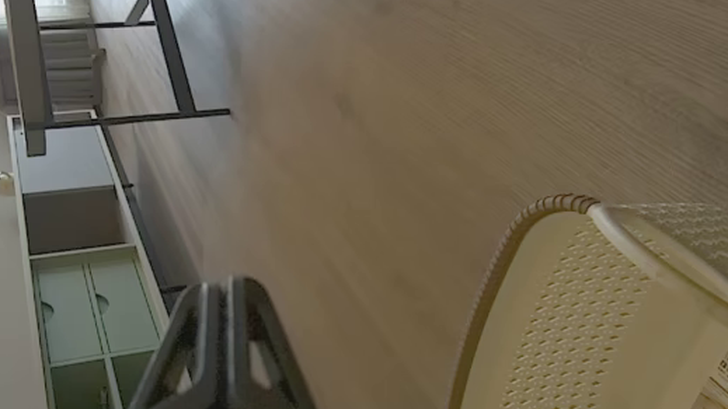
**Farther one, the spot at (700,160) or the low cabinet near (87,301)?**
The low cabinet near (87,301).

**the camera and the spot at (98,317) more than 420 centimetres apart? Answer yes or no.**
No.

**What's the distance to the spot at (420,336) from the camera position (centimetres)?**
94.6 centimetres.

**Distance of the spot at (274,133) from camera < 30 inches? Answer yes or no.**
No.

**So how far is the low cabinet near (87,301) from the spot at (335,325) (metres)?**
0.885 metres.

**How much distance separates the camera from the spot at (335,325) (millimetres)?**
1177 millimetres.

